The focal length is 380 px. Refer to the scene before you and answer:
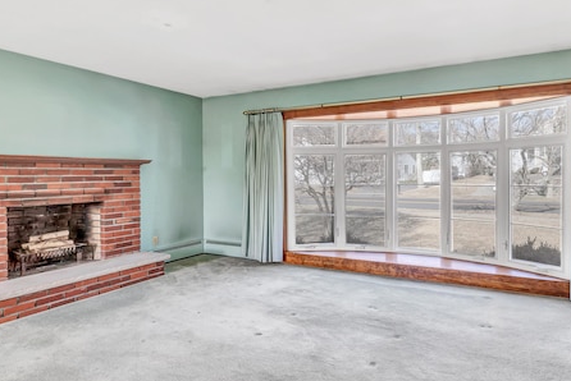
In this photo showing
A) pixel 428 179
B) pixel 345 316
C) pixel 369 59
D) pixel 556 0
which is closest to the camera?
pixel 556 0

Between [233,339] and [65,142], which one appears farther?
[65,142]

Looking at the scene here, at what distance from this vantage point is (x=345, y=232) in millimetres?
5464

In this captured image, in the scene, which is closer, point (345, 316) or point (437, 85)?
point (345, 316)

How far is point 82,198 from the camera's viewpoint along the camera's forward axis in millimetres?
4582

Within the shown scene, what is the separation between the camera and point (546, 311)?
11.1 ft

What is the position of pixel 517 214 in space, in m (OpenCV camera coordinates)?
(2.67, 0.27, 4.22)

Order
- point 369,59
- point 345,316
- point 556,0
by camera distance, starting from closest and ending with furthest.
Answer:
1. point 556,0
2. point 345,316
3. point 369,59

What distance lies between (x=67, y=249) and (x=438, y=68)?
4.76 meters

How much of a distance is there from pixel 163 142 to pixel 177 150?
26 centimetres

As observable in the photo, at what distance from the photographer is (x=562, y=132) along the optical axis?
3830 millimetres

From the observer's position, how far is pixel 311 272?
495 centimetres

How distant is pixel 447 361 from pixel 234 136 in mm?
4286

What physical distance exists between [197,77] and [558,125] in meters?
4.18

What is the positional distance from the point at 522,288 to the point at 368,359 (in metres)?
2.30

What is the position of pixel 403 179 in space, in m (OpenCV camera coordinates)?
(1.64, -0.15, 5.16)

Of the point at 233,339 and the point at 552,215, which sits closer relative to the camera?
the point at 233,339

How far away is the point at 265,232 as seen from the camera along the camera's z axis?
5464 millimetres

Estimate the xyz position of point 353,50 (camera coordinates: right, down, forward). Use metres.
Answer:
(0.69, -1.40, 3.77)

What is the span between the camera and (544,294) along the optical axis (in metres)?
3.77

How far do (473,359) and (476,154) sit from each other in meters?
2.80

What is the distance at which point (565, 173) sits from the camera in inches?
151

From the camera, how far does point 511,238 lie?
14.1 feet
